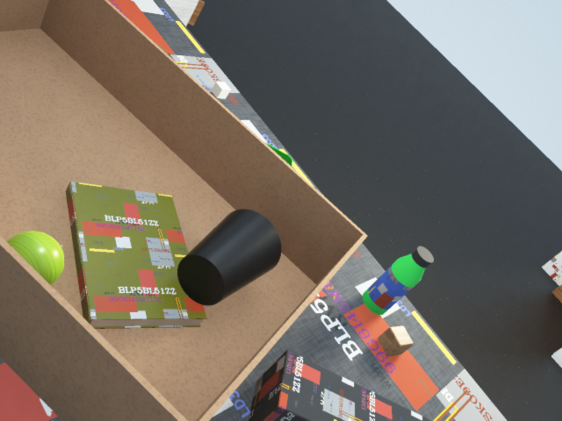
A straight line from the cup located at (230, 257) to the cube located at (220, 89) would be 484 millimetres long.
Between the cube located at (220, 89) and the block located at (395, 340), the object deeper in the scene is the cube.
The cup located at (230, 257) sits 634 millimetres from the camera.
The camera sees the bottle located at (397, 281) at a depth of 807 millimetres.
